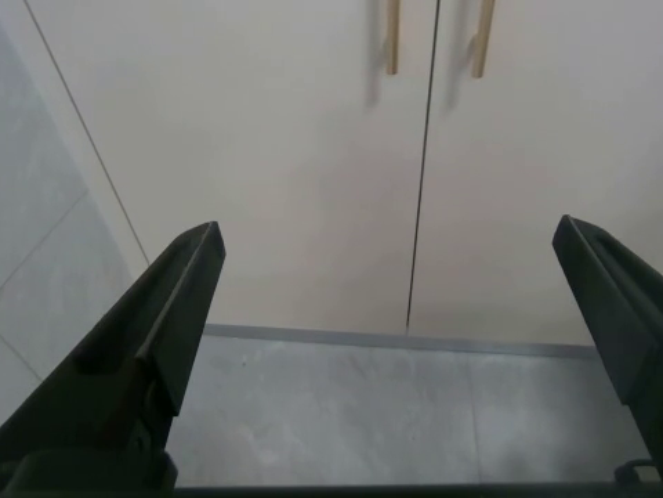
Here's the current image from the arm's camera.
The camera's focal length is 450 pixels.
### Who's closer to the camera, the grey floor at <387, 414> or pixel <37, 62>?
Pixel <37, 62>

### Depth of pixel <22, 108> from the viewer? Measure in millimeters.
495 millimeters

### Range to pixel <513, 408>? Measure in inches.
28.8 inches

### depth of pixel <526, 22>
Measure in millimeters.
390 millimeters

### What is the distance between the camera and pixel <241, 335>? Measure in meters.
0.856 meters

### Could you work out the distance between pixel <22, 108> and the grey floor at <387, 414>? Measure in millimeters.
652 millimeters

